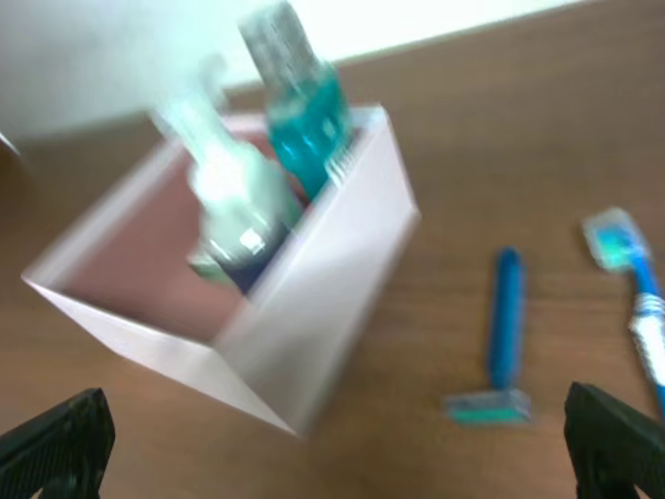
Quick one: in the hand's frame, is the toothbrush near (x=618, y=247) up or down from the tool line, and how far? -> down: 1.3 in
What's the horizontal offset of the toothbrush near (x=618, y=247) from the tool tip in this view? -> right: 6.4 in
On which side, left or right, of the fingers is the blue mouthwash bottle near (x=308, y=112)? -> left
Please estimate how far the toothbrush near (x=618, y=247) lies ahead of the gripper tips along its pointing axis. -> 6.2 in
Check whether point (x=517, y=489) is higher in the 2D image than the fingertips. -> no
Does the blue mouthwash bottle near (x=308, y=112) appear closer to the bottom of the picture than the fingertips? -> no
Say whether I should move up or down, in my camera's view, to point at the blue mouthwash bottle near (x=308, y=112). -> up
